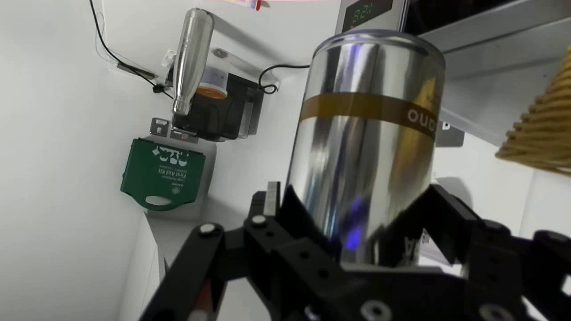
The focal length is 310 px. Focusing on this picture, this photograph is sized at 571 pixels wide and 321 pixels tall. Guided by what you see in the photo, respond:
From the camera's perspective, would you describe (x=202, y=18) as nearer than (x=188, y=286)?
No

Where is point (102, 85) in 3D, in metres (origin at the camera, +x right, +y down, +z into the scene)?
(-0.858, -0.361, 1.473)

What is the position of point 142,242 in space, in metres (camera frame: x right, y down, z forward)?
(-0.628, 0.372, 1.382)

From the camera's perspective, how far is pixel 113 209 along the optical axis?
5.011ft

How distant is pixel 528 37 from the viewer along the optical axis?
17.1 cm

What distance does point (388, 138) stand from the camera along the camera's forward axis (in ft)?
0.429

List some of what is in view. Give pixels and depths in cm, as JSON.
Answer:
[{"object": "can", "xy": [365, 147], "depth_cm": 13.1}]

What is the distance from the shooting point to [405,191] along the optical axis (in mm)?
132

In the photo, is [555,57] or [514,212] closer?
[555,57]

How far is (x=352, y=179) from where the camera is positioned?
0.429ft

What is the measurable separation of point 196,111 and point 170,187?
59.7cm

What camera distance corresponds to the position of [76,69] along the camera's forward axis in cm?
141.7

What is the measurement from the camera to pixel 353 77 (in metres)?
0.136

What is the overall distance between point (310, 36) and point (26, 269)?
63.08 inches

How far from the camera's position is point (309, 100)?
0.152m

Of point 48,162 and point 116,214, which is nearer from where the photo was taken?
point 48,162

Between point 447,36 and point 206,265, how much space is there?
19.2cm

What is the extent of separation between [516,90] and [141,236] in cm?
153.6
